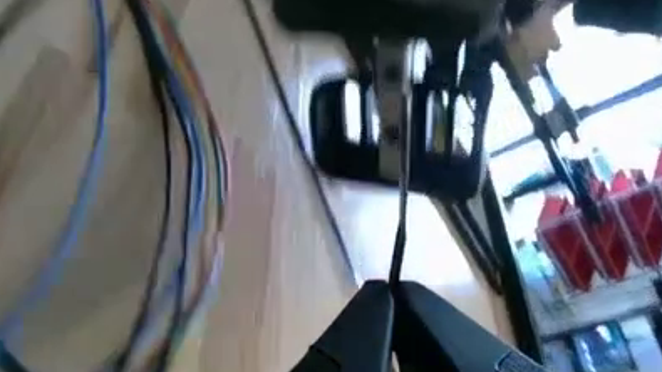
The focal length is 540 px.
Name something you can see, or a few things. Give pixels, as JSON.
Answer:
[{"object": "thin black zip tie", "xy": [398, 250]}]

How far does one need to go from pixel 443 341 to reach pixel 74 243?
125 millimetres

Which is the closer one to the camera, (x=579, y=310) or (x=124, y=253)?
(x=124, y=253)

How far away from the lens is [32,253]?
147 millimetres

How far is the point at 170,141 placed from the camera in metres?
0.217

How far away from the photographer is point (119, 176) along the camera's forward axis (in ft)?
0.611

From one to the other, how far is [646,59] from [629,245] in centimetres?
119.8

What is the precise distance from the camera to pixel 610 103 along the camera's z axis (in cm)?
354.4

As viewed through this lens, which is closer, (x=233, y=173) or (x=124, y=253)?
(x=124, y=253)

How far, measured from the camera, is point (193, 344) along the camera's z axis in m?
0.181

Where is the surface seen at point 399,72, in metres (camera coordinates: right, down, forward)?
(0.019, -0.032, 0.154)

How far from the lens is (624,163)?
3552mm

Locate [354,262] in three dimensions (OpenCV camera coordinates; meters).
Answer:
(0.013, 0.044, 0.309)

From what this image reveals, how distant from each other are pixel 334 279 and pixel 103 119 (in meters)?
0.140

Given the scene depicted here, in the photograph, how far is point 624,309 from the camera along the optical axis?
3181mm

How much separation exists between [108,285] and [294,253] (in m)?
0.107

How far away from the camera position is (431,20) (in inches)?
5.01

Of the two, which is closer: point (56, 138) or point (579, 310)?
point (56, 138)
